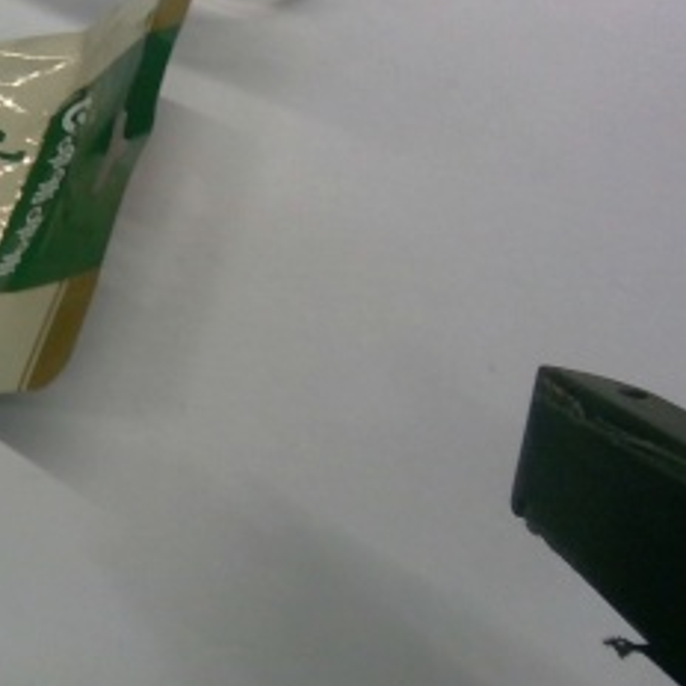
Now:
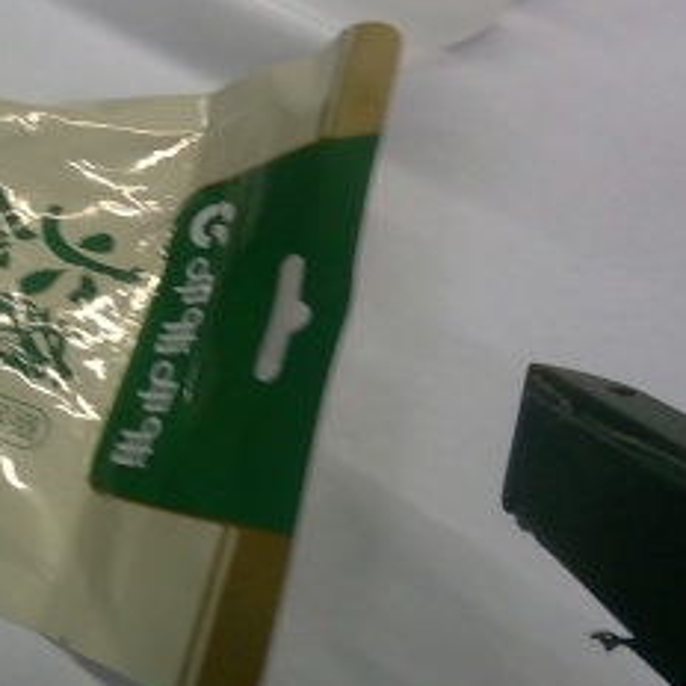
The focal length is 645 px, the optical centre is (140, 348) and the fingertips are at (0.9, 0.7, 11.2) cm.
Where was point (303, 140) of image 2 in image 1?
[135, 38]
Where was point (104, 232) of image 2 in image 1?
out of view
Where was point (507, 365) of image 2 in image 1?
[300, 213]
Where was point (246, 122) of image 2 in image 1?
[103, 42]
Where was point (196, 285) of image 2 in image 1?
[63, 155]
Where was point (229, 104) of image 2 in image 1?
[93, 36]
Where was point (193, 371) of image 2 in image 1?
[54, 206]
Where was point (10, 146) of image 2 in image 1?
out of view
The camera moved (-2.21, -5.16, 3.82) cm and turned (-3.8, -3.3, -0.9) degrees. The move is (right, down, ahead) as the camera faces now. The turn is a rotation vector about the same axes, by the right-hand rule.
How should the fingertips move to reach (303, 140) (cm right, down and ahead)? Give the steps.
Match in image 1: (135, 38)
Lens distortion: small
Without the rotation = (135, 38) rotated by (3.8, 3.3, 0.9) degrees = (178, -17)
Shift in y = -17 − 140 = -157 px
Pixels from centre = -17 − 348 = -365 px
Depth = (focal length × move down − pixels from centre × move ahead) ÷ shift = (645 × (-5.16) − (-365) × 3.82) ÷ (-157) = (-3328.2 − (-1394.3)) ÷ (-157) = -1933.9 ÷ (-157) = 12.3 cm
Right of the camera = (x − centre x) × depth ÷ focal length = (303 − 140) × 12.3 ÷ 645 = 3.1 cm
Down from the camera = (y − centre y) × depth ÷ focal length = (140 − 348) × 12.3 ÷ 645 = -4.0 cm
Offset = (right, down, depth) − fingertips = (3.1, -4.0, 12.3) − (0.9, 0.7, 11.2) = (2.2, -4.7, 1.1) cm
Between the fingers? no
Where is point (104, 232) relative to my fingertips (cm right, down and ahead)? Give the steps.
Match in image 1: out of view, so can't triangulate
Depth ≈ 15.0 cm
Right of the camera = (x − centre x) × depth ÷ focal length = (104 − 140) × 15.0 ÷ 645 = -0.8 cm
Down from the camera = (y − centre y) × depth ÷ focal length = (232 − 348) × 15.0 ÷ 645 = -2.7 cm
Offset = (right, down, depth) − fingertips = (-0.8, -2.7, 15.0) − (0.9, 0.7, 11.2) = (-1.7, -3.4, 3.8) cm
Between the fingers? no
